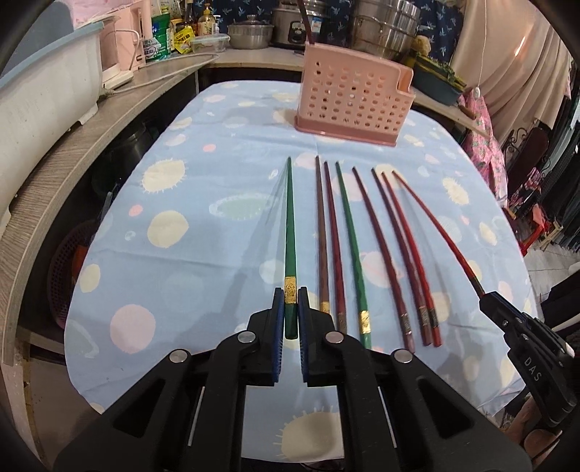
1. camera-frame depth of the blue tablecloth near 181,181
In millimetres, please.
around 246 mm
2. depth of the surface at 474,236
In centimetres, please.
around 25.3 cm
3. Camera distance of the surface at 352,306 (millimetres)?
around 186 mm
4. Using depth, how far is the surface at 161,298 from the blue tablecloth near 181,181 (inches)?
around 5.8 in
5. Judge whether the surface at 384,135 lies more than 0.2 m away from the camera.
yes
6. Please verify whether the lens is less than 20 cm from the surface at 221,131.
no
